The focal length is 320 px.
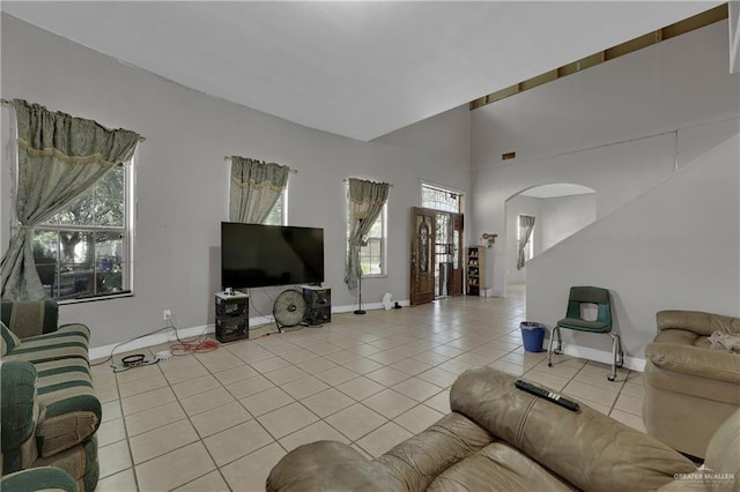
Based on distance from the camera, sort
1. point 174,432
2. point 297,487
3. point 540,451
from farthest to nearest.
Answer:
point 174,432 > point 540,451 > point 297,487

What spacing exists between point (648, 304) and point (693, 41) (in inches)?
206

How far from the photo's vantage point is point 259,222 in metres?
4.79

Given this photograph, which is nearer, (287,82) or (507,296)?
(287,82)

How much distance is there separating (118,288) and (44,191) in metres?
1.23

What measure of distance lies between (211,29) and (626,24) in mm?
3887

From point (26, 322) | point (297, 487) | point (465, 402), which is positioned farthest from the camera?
point (26, 322)

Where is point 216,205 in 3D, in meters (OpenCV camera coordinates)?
(-2.15, -0.58, 4.46)

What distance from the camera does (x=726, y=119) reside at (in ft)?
16.9

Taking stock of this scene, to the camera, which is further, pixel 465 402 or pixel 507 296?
pixel 507 296

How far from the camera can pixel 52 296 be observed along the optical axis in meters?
3.30

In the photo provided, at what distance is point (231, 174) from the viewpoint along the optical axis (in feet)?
14.9

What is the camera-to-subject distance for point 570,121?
6.63 m

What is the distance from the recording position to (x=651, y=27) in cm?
299

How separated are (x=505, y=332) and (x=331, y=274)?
9.81 feet

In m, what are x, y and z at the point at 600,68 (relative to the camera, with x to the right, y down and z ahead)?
(4.48, -3.45, 6.19)

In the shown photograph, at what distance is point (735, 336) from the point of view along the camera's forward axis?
2.42 metres

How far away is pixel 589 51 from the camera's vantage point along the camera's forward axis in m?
3.37

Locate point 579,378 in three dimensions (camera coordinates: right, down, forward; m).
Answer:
(2.06, 1.30, 3.12)

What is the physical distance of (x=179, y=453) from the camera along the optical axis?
1.98 meters

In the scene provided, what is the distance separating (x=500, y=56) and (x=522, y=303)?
18.0 ft

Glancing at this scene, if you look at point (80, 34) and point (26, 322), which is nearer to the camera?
point (26, 322)

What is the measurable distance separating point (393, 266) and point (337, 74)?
3846 millimetres
